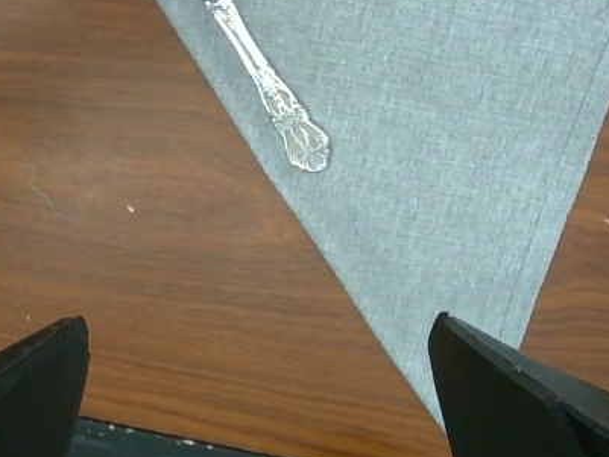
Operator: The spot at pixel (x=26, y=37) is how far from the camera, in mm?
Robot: 347
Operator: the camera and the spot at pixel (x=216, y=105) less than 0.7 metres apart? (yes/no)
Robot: yes
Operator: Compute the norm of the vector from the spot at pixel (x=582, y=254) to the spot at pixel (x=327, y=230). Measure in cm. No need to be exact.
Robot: 16
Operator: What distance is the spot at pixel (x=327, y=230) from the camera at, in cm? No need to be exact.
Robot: 36
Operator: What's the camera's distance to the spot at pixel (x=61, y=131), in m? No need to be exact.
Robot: 0.36
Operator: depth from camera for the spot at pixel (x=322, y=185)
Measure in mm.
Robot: 364
